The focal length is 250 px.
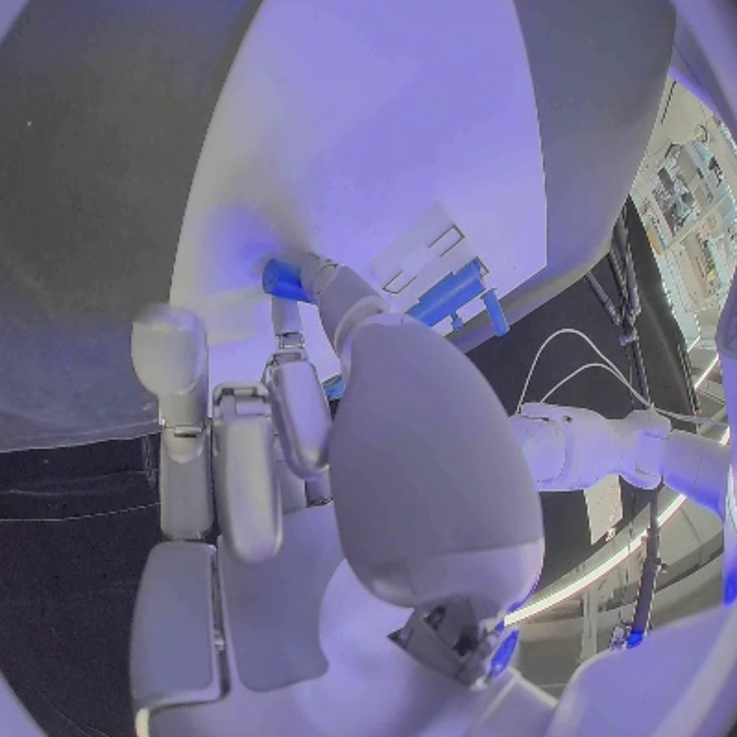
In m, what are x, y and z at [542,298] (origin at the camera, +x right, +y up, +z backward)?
(0.435, 0.134, -0.535)

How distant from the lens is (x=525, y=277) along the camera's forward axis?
303 millimetres

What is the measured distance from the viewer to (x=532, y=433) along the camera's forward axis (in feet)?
1.019

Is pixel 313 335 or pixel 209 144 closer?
pixel 209 144

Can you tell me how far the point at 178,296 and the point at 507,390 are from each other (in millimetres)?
858

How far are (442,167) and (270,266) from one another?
0.293 ft

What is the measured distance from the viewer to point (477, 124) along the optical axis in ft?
0.273

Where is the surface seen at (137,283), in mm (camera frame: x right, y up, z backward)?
(-108, 31, -83)

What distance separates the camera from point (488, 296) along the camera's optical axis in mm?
259

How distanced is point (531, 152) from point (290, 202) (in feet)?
0.436

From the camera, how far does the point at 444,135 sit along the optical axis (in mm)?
85

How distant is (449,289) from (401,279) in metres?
0.035

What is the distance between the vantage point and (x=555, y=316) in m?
0.636

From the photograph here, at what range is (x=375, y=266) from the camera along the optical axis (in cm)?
15.0

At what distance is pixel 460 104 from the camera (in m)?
0.073

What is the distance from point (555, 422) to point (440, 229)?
0.327 m

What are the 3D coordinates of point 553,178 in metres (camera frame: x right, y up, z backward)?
(0.135, 0.105, -0.132)

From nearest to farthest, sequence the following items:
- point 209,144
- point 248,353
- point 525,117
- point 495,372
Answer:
point 209,144 < point 525,117 < point 248,353 < point 495,372

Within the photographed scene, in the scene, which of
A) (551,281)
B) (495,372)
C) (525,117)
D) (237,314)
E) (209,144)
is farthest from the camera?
(495,372)

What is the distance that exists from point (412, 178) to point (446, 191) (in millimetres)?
25

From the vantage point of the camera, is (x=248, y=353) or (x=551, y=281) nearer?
(x=248, y=353)

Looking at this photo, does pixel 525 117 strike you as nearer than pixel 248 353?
Yes

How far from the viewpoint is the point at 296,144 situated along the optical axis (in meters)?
0.068
